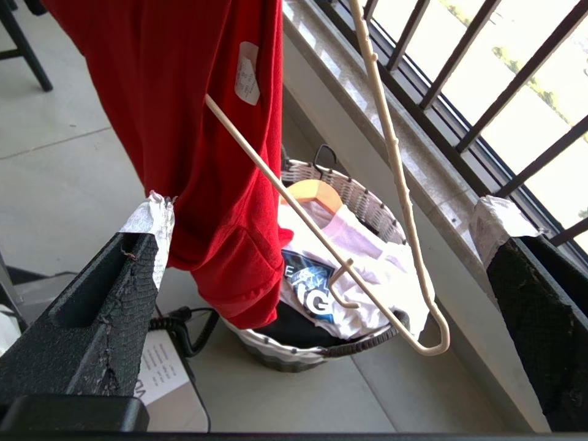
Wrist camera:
[request] Which would the camera see as farther away: the surface at 95,203 or the surface at 418,176?
[reply] surface at 95,203
[request] Can you tell how far the surface at 354,314 is from the camera? I need it in centimeters. Leave out the unit.
[reply] 62.6
[request] Which one is farther, camera-wise: the surface at 311,104 or the surface at 367,383?
[reply] surface at 311,104
[request] Which is nearer to the camera, would you say: the surface at 535,19 or the surface at 337,92?
[reply] surface at 535,19
